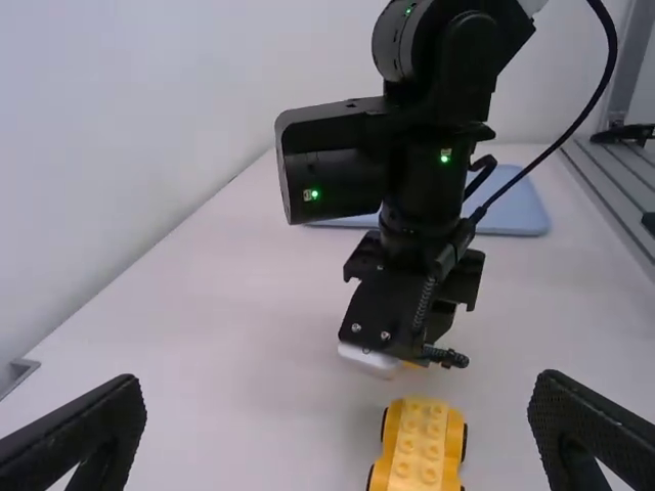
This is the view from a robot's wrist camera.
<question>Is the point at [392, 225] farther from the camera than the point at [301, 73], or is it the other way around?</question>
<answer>the point at [301, 73]</answer>
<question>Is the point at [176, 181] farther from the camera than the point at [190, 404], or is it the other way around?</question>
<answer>the point at [176, 181]</answer>
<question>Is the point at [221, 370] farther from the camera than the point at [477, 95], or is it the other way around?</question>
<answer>the point at [221, 370]</answer>
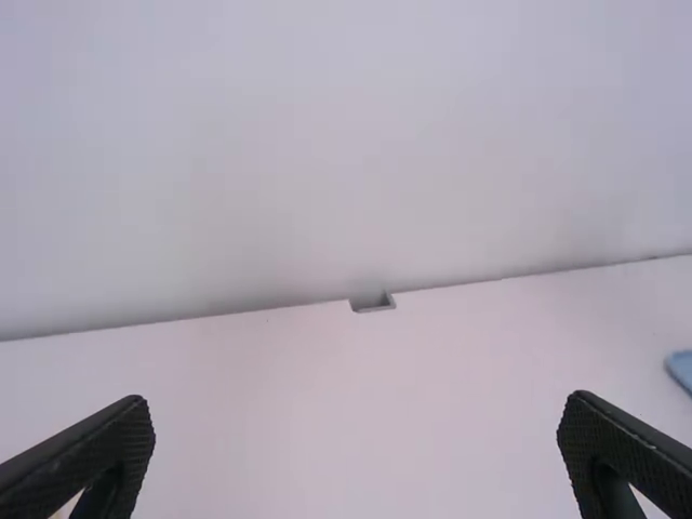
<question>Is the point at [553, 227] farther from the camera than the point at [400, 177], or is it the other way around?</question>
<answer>the point at [553, 227]</answer>
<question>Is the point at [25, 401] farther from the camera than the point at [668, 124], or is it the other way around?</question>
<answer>the point at [668, 124]</answer>
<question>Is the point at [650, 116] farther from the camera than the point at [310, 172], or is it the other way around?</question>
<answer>the point at [650, 116]</answer>
